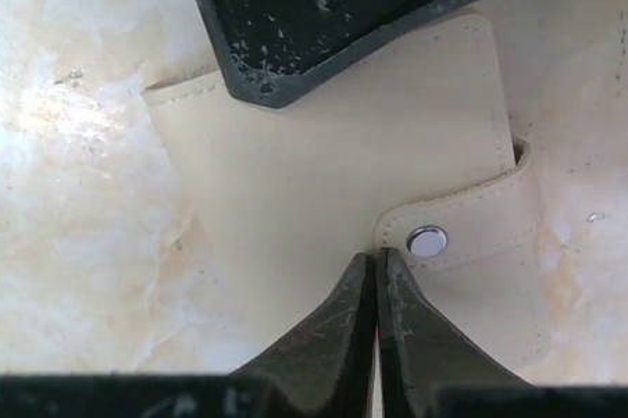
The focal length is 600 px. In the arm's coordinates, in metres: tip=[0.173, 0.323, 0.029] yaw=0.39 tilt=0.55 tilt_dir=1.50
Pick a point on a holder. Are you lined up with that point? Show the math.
Holder: at (359, 163)
Spot straight below the gripper: (361, 231)
Offset right in the image ≈ -0.005 m
Offset up in the image ≈ 0.027 m
Image right, in the arm's axes = (cos(yaw), sin(yaw)) = (cos(0.39), sin(0.39)) = (0.925, 0.380)
Image up, in the arm's axes = (-sin(yaw), cos(yaw)) = (-0.380, 0.925)
Move = offset right · image right + offset up · image up = -0.005 · (0.925, 0.380) + 0.027 · (-0.380, 0.925) = (-0.015, 0.023) m
Goal = tip + move = (0.173, 0.323) + (-0.015, 0.023) = (0.158, 0.346) m
Distance to move = √((-0.015)² + 0.023²) = 0.027 m
Lined up (within 0.02 m)? 0.027 ≥ 0.02, so no
